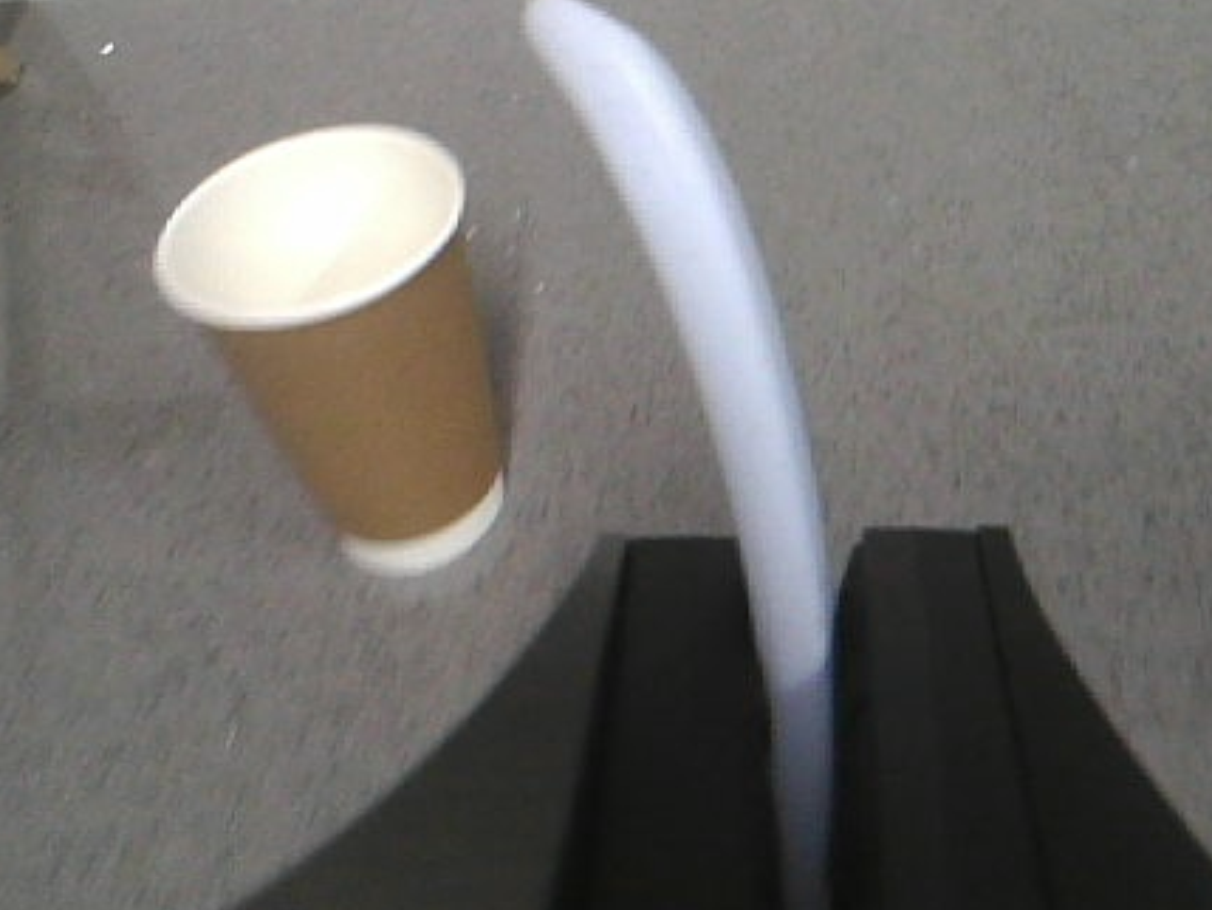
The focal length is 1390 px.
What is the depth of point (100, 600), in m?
0.474
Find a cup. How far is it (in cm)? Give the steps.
Position in the image: (315, 252)
Edges: (255, 151), (502, 498)
Span in the image = sqrt((502 - 255)^2 + (498 - 151)^2) = 426 px
Actual span: about 14.2 cm
Distance from the camera = focal length * actual span / span in the image = 1390 * 14.2 / 426 = 46.3 cm
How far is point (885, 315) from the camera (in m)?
0.556
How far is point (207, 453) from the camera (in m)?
0.524
